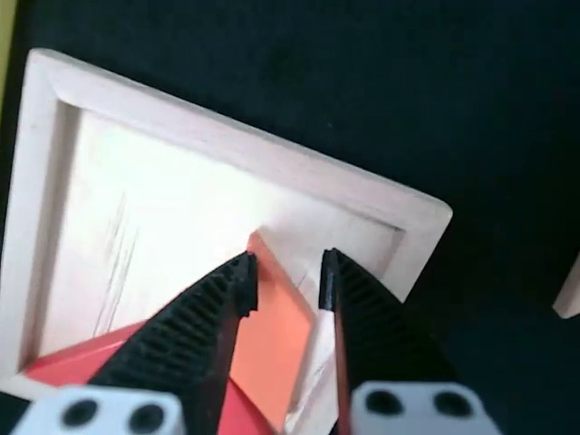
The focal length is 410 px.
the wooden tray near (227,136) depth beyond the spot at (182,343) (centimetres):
2.3
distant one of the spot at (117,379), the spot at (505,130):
spot at (505,130)
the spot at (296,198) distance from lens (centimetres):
12.5
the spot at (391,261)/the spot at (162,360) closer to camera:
spot at (162,360)
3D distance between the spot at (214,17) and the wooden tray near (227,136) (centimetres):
3.1
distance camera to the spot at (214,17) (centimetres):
11.0
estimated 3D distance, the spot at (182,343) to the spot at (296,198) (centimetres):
5.4
